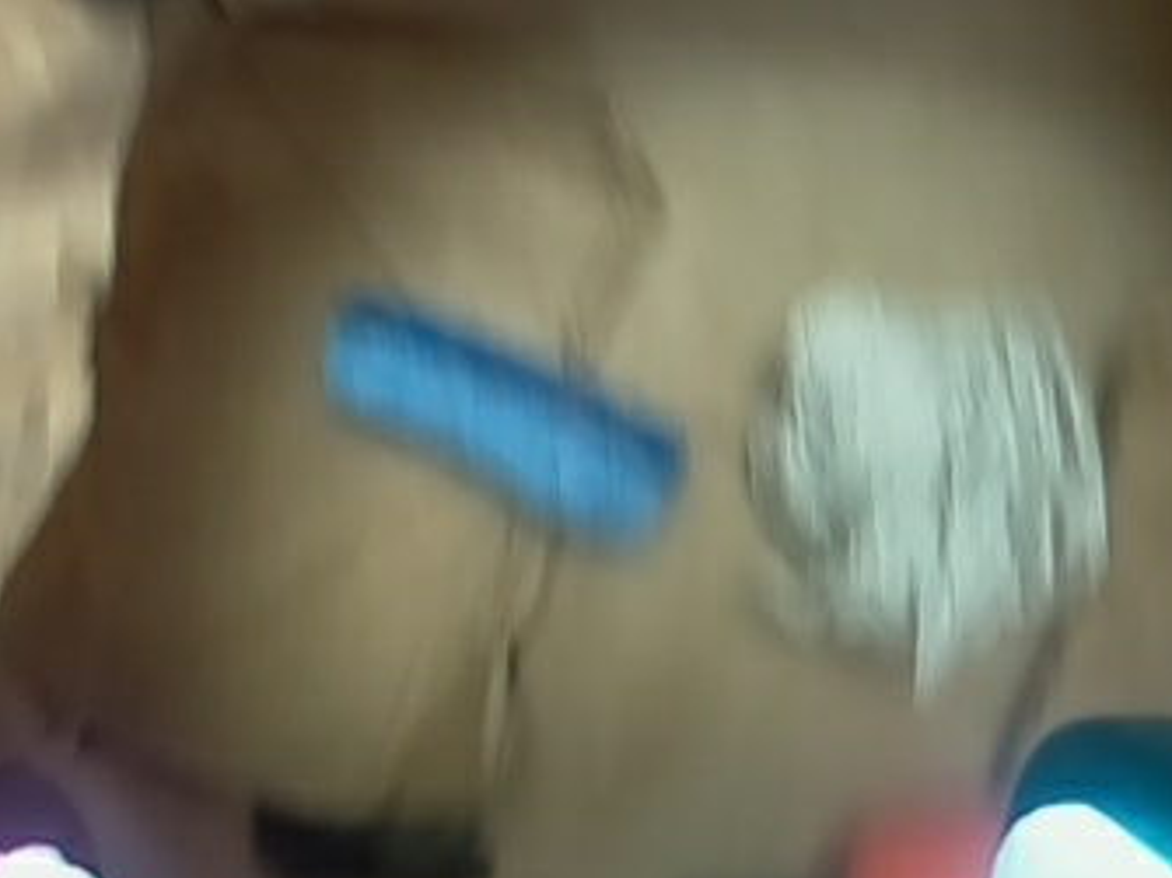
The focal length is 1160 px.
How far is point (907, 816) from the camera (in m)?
0.223
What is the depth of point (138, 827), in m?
0.233
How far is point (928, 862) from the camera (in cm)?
20.9
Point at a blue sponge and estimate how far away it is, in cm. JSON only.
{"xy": [592, 466], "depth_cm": 20.0}
